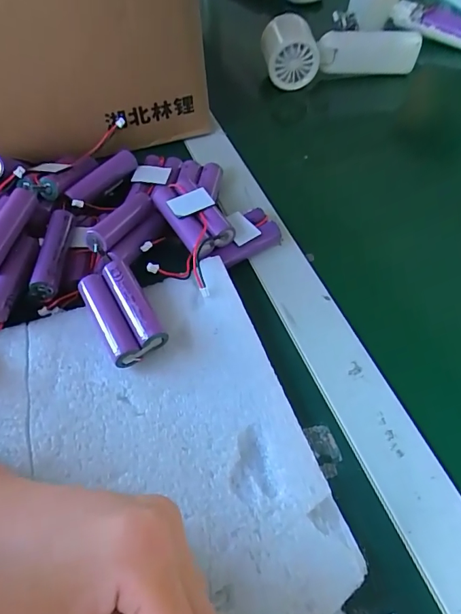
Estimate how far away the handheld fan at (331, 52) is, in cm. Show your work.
Edge pixels: (260, 46), (412, 69)
Real span ≈ 16.9 cm
Span in pixels = sqrt((412 - 260)^2 + (69 - 46)^2) = 154 px
Focal length ≈ 440 px
Distance = focal length * real span / span in pixels = 440 * 16.9 / 154 = 48.3 cm
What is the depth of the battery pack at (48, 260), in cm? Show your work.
Edge pixels: (66, 210), (40, 299)
Real span ≈ 6.5 cm
Span in pixels = sqrt((66 - 40)^2 + (299 - 210)^2) = 93 px
Distance = focal length * real span / span in pixels = 440 * 6.5 / 93 = 30.8 cm
